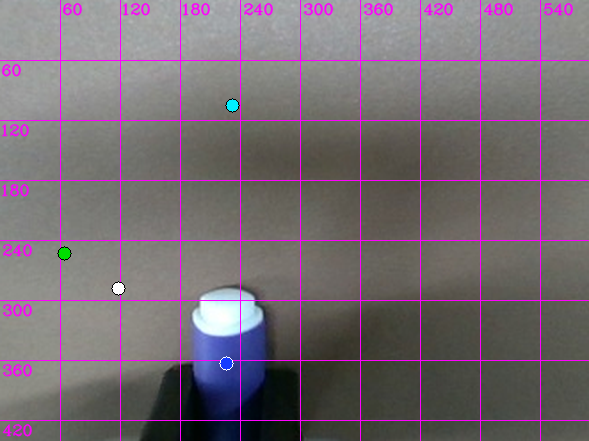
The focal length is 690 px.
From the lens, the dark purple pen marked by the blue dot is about 5.7 inches away.
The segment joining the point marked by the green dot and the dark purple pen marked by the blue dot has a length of 1.7 inches.
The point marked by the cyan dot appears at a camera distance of 5.5 inches.
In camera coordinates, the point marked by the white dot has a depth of 5.9 inches.
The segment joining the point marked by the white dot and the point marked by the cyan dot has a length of 1.9 inches.
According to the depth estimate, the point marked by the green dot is 5.9 inches from the camera.
